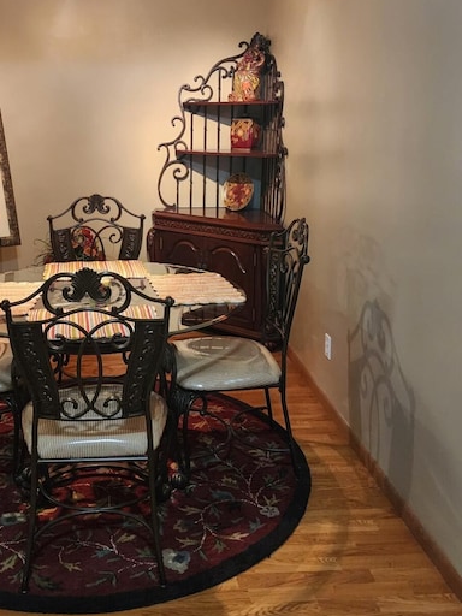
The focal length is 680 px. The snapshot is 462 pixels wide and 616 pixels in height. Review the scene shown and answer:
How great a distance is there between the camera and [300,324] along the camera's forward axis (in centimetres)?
397

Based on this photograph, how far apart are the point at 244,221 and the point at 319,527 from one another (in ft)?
6.48

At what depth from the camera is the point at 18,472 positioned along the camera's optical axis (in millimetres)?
2741

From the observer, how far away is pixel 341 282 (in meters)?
3.17

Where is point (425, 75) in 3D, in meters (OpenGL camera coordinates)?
(0.64, 0.77, -2.22)

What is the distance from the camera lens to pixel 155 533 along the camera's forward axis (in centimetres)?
224

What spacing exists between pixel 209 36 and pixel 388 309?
260 centimetres

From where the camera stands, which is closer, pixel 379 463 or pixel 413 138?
pixel 413 138

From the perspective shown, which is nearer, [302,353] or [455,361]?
[455,361]

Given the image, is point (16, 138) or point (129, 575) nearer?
point (129, 575)

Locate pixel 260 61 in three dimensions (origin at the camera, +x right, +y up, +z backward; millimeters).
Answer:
(187, 1543, -4131)

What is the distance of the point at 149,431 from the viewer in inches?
84.5

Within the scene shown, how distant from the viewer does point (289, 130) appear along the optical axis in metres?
3.92

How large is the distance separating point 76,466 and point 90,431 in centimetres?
73

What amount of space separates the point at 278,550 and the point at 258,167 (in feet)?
9.13

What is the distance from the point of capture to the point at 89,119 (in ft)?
14.5

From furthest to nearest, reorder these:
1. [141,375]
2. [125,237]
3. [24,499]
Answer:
[125,237], [24,499], [141,375]

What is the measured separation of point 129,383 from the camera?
2101 millimetres

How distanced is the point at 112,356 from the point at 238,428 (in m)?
1.15

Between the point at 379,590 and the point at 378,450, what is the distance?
67cm

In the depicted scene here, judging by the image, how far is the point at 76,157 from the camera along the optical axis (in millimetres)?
4470

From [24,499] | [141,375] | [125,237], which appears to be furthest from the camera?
[125,237]

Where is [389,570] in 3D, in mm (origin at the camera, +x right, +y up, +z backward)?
(506, -843, -2364)
